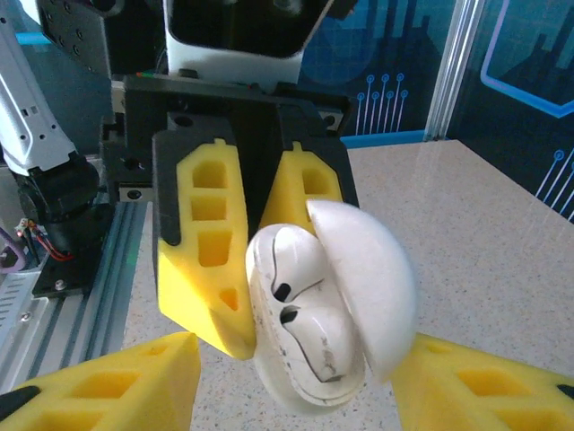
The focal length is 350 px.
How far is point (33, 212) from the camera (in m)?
0.43
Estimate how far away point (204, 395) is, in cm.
35.3
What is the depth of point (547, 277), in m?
0.48
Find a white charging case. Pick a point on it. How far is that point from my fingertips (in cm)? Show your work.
Where the fingertips would meet: at (293, 349), depth ≈ 9.3 cm
White charging case: at (359, 269), depth ≈ 8.4 cm
Forward = object depth − fingertip depth = 8.4 − 9.3 = -0.9 cm
Right of the fingertips ≈ 1.6 cm
Down from the fingertips ≈ -2.2 cm
Straight-line distance = √(forward² + right² + down²) = √((-0.9)² + 1.6² + (-2.2)²) = 2.9 cm
